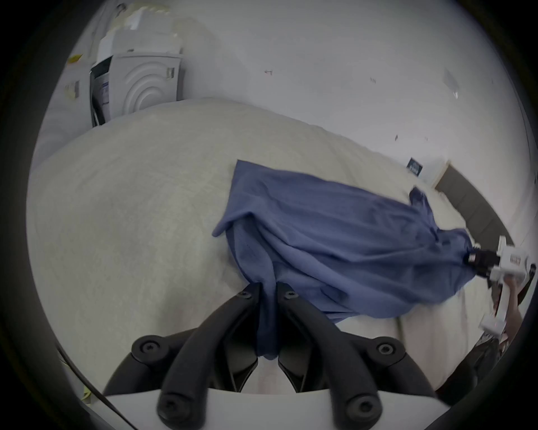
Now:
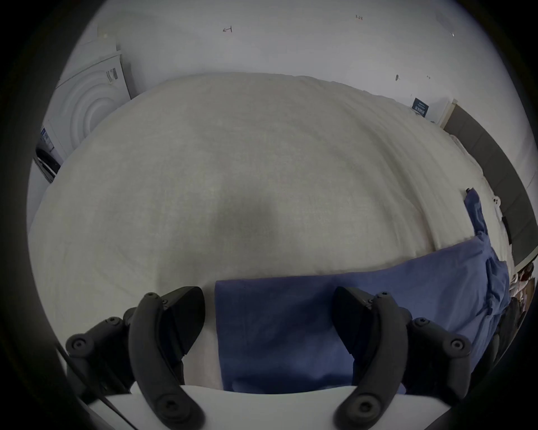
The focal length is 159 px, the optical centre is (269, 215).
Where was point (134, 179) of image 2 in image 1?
[192, 141]
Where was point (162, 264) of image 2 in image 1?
[204, 171]
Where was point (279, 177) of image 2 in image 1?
[274, 162]
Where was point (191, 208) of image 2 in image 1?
[226, 159]
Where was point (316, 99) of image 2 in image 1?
[315, 140]
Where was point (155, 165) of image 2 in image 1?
[208, 140]
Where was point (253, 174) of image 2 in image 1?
[261, 157]
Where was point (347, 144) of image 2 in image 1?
[321, 163]
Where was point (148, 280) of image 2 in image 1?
[192, 175]
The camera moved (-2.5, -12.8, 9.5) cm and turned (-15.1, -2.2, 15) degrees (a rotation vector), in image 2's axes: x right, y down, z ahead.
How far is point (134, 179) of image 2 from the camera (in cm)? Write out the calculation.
In image 1: (192, 141)
Lens distortion: too large to triangulate
Depth by eye ≈ 14.1 cm
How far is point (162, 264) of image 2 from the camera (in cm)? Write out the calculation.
In image 1: (204, 171)
Lens distortion: too large to triangulate
Depth by eye ≈ 10.0 cm
